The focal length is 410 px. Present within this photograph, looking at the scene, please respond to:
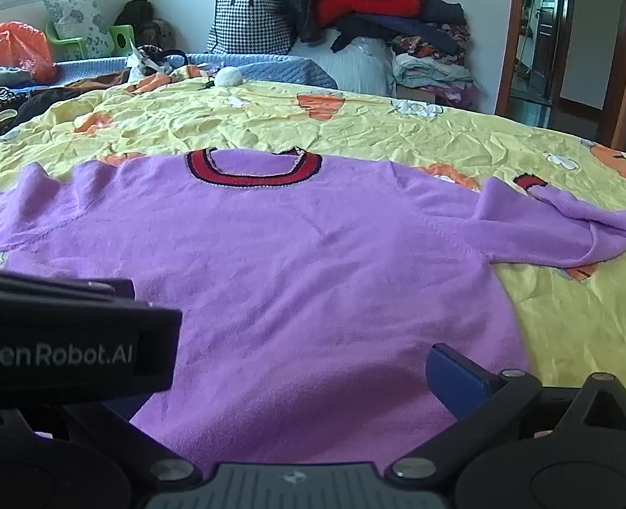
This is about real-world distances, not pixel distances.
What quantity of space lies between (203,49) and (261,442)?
2.97m

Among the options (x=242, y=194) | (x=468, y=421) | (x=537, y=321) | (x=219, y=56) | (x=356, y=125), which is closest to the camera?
(x=468, y=421)

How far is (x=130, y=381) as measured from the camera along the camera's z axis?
0.08 m

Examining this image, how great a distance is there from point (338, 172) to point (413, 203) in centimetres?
10.5

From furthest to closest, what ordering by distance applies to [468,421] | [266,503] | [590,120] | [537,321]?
[590,120]
[537,321]
[468,421]
[266,503]

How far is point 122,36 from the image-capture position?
223.2 centimetres

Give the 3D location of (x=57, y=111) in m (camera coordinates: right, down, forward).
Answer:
(-0.488, -0.276, 0.650)

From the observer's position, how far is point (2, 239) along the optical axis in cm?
35.6

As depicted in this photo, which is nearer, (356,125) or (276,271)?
(276,271)

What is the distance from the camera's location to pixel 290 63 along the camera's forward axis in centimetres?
103.8

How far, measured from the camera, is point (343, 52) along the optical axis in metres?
1.90

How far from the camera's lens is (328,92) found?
2.697 ft

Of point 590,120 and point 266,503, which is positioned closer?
point 266,503

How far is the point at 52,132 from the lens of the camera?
600 millimetres

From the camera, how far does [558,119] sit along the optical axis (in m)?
3.20

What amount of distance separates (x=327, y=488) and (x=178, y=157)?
500mm

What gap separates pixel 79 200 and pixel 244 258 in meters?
0.23

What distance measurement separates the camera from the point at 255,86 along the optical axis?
33.14 inches

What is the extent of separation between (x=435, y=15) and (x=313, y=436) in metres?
2.21

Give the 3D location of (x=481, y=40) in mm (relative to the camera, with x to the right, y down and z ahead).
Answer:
(1010, -1258, 2066)

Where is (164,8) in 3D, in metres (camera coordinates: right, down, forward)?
(-1.080, -1.825, 2.525)

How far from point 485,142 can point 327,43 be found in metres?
1.59
